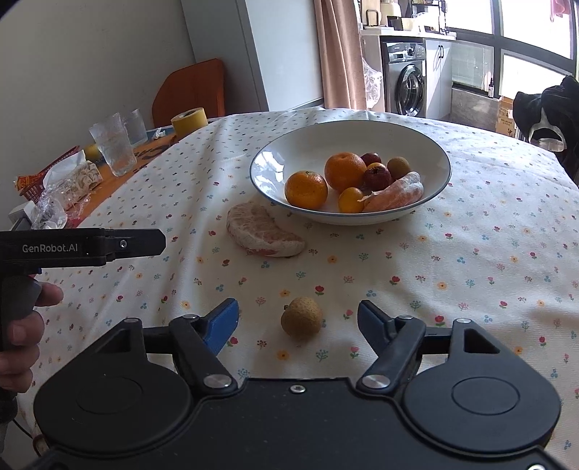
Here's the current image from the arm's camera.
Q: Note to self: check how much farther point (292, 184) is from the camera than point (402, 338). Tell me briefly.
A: 16.4 cm behind.
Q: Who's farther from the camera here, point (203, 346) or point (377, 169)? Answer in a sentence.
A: Point (377, 169) is farther.
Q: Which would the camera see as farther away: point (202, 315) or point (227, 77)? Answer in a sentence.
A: Point (227, 77) is more distant.
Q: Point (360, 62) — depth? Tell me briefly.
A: Close to 106.8 cm.
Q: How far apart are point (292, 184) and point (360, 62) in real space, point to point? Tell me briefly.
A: ~119.0 cm
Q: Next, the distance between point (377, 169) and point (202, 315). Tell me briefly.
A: Close to 19.4 cm.
